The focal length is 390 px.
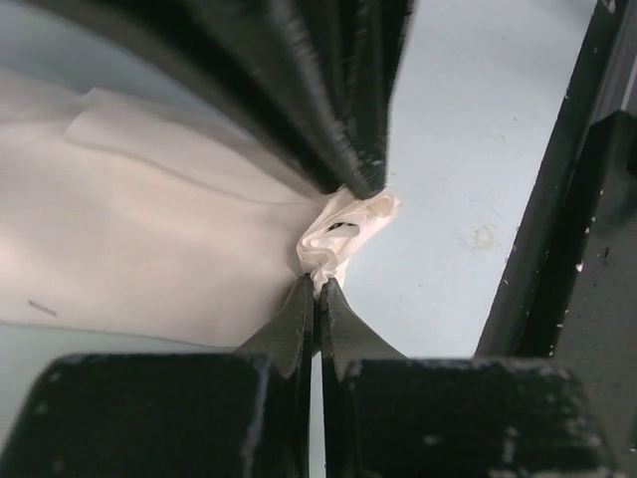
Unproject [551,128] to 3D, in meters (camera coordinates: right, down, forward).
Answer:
(0.122, -0.060, 0.205)

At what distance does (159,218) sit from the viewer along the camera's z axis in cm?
14.6

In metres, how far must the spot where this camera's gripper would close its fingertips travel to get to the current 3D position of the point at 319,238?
0.02

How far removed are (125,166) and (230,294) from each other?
0.06 metres

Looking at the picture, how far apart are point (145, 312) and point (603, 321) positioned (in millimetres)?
207

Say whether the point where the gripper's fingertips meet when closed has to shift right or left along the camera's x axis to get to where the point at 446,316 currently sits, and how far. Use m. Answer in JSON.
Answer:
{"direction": "right", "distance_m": 0.057}

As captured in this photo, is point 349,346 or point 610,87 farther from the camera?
point 610,87

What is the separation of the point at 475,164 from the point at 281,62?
13.9cm

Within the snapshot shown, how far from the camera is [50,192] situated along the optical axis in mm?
137

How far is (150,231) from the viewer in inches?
5.70

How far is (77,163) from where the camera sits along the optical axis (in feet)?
0.46

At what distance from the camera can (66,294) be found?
13.5 cm

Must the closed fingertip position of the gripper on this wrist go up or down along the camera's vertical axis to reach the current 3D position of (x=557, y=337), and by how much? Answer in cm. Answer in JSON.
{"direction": "down", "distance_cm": 2.7}

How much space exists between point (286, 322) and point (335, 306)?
0.058 feet

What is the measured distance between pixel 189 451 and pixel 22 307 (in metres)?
0.14

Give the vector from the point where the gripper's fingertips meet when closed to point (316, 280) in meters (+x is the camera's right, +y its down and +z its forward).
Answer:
(0.000, -0.004, -0.006)

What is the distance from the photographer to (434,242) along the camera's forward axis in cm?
17.6

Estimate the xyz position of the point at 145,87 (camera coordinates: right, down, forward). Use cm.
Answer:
(-7.1, -6.3, 15.6)

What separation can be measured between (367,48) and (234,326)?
10.6 cm

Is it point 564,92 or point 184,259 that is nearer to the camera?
point 184,259

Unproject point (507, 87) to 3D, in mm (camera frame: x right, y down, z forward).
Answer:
(97, -81, 203)

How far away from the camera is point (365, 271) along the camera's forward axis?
0.17 metres

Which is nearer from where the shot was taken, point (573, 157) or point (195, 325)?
point (195, 325)

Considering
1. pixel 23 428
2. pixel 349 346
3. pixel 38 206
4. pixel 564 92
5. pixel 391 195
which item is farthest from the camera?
pixel 564 92

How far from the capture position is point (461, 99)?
19.4 centimetres

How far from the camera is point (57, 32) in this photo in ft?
0.50

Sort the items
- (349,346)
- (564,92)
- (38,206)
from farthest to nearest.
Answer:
(564,92) > (38,206) > (349,346)
